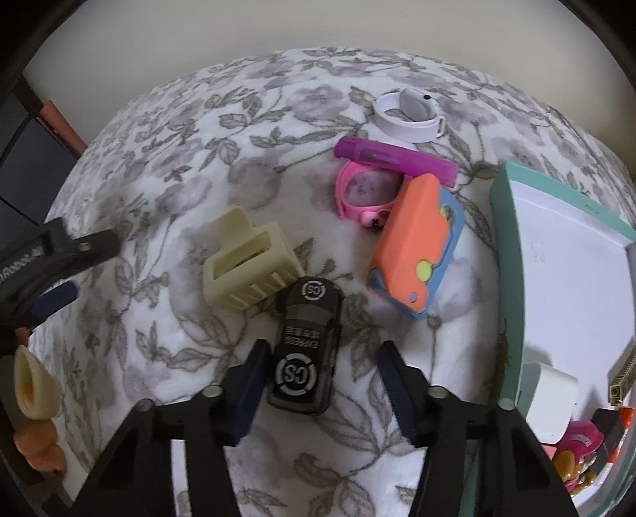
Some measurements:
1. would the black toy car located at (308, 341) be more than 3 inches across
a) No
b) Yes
a
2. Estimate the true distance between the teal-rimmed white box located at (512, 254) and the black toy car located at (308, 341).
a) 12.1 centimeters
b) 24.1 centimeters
a
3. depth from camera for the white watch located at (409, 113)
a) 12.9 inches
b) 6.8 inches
b
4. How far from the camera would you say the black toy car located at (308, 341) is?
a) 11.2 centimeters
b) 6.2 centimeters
a
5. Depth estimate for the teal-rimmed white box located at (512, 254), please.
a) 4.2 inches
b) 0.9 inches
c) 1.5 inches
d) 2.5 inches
a
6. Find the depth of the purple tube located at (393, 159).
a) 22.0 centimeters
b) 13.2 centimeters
b
